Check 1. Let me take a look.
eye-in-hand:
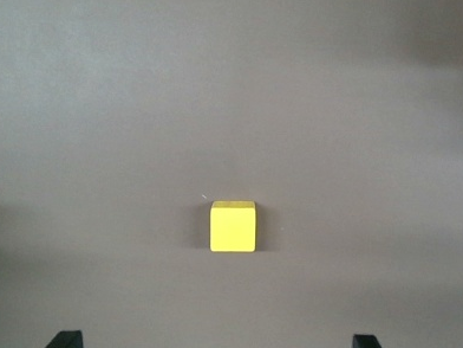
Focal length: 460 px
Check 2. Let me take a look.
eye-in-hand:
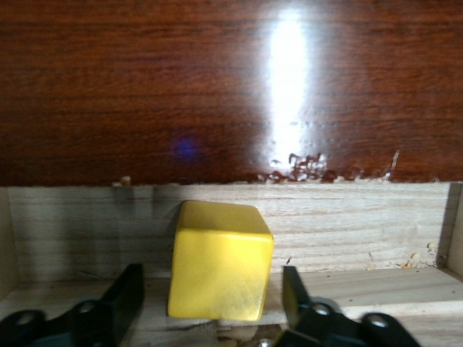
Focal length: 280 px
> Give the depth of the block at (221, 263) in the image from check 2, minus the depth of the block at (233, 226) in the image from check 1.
-36.8 centimetres
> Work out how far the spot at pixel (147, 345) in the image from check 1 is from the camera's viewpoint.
about 58.2 centimetres
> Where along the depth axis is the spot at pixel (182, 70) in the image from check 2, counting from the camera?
about 8.5 centimetres
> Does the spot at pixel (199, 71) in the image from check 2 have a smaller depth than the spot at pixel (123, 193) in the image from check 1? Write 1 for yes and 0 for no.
1
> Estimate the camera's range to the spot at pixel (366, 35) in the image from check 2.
about 8.9 centimetres
